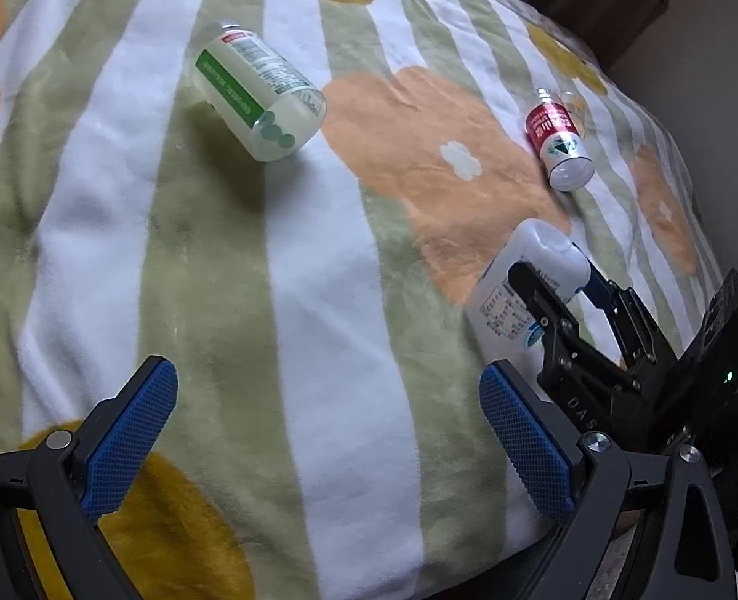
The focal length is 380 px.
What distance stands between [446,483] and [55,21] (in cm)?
50.0

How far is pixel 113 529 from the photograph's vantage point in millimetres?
120

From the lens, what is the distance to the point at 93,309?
6.09 inches

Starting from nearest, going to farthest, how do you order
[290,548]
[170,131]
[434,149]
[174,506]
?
[174,506] → [290,548] → [170,131] → [434,149]

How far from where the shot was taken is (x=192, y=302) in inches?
7.17

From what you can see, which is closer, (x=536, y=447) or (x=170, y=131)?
(x=536, y=447)

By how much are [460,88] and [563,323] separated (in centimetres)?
34.2

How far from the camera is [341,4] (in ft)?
1.217

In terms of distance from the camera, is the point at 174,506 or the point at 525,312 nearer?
the point at 174,506

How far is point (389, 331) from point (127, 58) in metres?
0.301

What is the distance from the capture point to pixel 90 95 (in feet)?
0.634

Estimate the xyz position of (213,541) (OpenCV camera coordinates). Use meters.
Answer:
(-0.068, 0.116, 0.141)

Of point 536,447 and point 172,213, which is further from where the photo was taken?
point 172,213

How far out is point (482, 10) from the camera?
19.88 inches

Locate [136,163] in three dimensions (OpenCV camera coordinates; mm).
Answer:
(-147, -84, 197)

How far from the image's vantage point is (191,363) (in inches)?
6.60

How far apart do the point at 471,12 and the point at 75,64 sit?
1.982ft

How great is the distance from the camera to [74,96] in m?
0.186

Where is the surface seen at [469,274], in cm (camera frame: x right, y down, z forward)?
(7.8, -1.9, 28.5)

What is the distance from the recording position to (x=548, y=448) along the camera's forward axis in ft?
0.254

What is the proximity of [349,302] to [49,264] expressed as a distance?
0.175 meters

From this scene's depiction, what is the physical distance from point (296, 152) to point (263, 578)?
0.270m

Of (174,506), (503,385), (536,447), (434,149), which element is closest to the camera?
(536,447)
